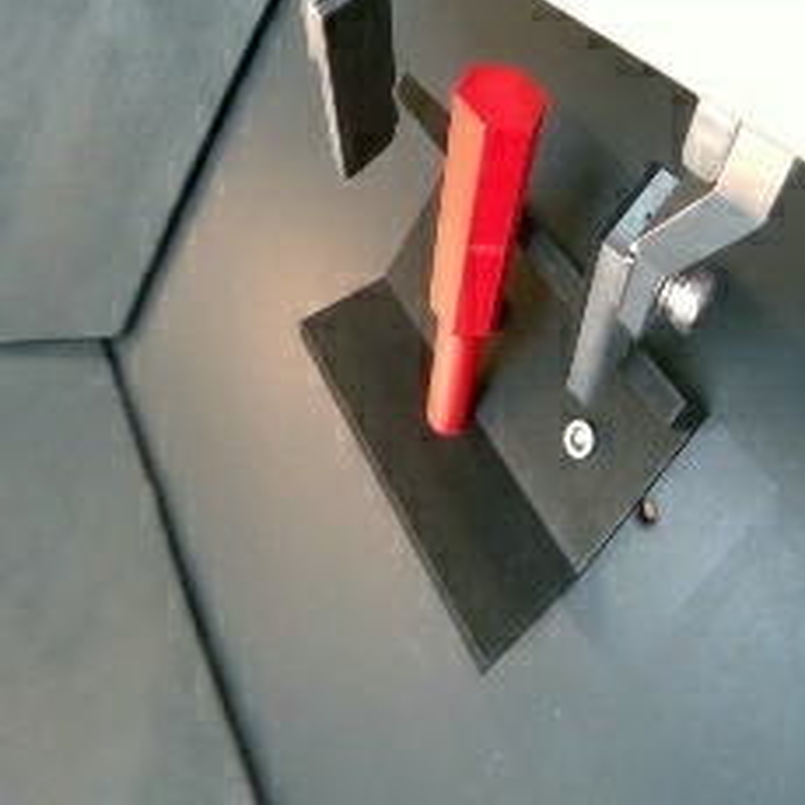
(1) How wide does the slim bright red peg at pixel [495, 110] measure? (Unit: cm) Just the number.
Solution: 2.0
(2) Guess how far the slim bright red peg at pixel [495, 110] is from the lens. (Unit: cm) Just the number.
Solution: 12.6
